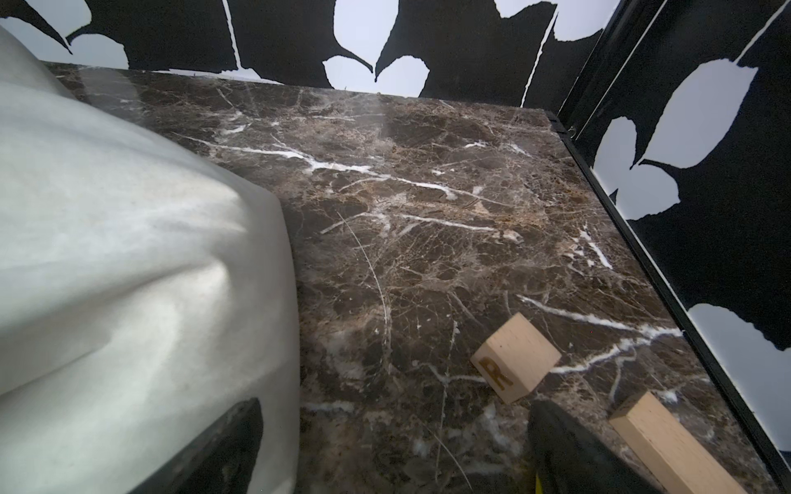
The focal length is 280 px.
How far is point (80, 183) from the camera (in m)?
0.10
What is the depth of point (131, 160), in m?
0.12
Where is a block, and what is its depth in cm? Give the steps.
Pixel: (515, 357)
Edges: (489, 385), (541, 334)
Apparent size = √((541 - 489)² + (385 - 334)²) = 73 px
Physical size ≈ 4.0 cm
Distance from the camera = focal length · physical size / apparent size = 280 · 4.0 / 73 = 15.3 cm
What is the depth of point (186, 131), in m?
0.28
